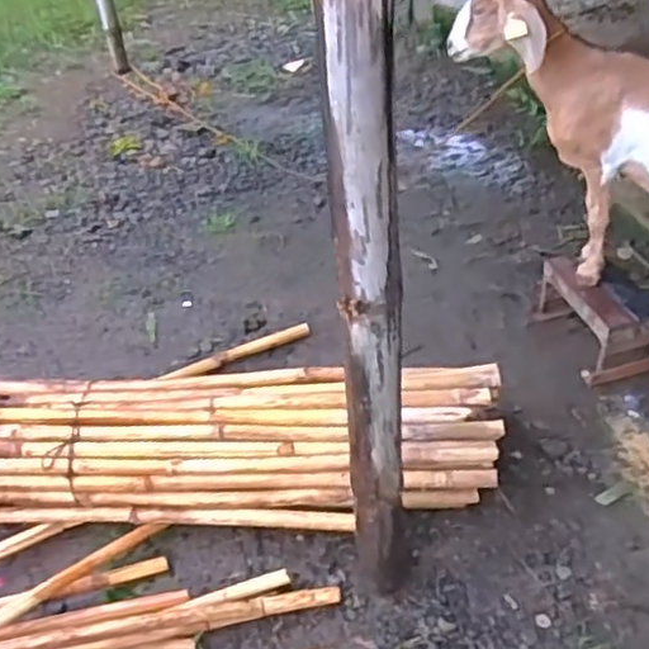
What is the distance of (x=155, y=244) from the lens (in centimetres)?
251.2

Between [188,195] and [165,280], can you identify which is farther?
[188,195]

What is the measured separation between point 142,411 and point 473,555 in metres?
0.74

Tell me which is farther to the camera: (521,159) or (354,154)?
(521,159)

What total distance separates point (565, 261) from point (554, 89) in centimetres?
49.7

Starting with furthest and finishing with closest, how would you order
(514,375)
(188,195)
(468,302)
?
(188,195), (468,302), (514,375)

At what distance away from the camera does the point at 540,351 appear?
2.00 m

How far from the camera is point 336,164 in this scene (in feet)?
2.96

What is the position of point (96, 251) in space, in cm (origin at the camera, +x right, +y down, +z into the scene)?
(-74.8, -24.0, 249.3)

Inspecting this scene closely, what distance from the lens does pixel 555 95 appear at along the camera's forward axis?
1659mm

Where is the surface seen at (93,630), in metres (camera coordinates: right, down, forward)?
(-0.415, 0.547, 1.374)

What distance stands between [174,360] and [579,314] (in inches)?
41.60

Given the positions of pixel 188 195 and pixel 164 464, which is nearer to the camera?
pixel 164 464

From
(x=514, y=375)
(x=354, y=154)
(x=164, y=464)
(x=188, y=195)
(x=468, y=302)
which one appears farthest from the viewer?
(x=188, y=195)

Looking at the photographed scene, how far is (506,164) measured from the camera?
2.73 m

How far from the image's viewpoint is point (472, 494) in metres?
1.58

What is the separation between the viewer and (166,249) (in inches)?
98.23

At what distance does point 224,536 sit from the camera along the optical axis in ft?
5.37

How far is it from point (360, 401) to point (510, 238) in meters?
1.39

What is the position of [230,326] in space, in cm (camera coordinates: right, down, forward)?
(-27.1, 0.5, 219.1)

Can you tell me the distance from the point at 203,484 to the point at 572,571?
74.1 cm

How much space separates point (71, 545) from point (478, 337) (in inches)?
44.19

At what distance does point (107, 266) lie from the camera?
2428mm
